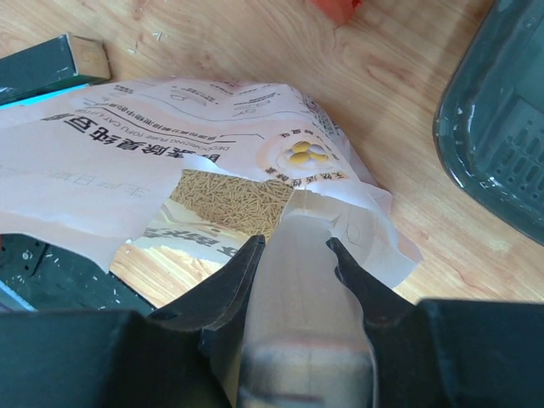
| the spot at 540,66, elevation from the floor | 5.2 cm |
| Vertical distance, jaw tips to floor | 21.9 cm |
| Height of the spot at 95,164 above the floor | 23.3 cm |
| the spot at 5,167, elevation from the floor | 24.6 cm |
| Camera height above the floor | 35.7 cm |
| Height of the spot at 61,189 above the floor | 25.0 cm |
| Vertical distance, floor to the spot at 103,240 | 26.4 cm |
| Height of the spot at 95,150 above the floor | 22.3 cm |
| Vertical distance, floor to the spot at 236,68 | 0.0 cm |
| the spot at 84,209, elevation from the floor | 25.6 cm |
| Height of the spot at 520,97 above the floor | 7.3 cm |
